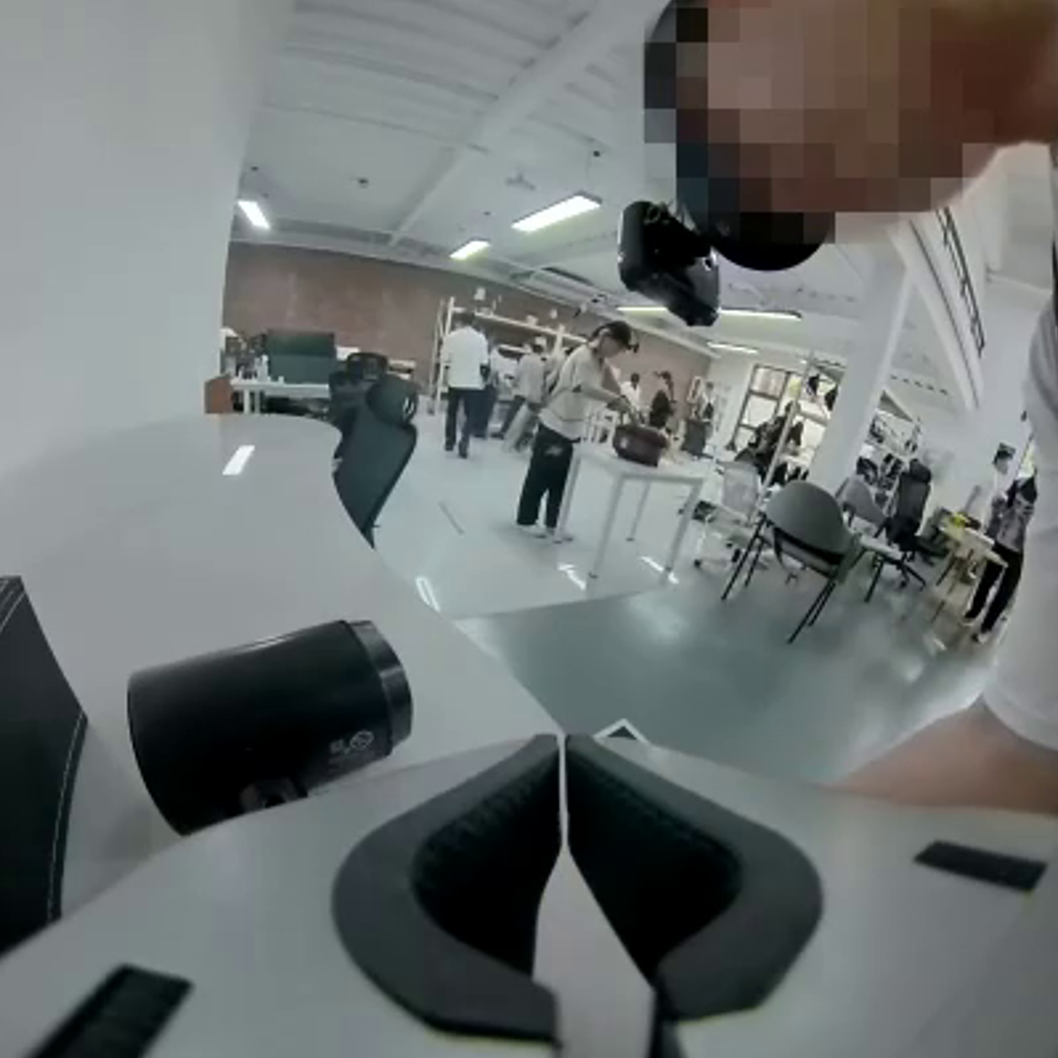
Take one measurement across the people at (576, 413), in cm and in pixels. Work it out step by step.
Actual size ≈ 156.1 cm
Opposite edges: (518, 518), (627, 324)
Apparent size = √((627 − 518)² + (518 − 324)²) = 223 px
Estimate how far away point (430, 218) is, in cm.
382.7
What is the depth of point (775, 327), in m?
4.142
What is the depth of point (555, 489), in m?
2.871
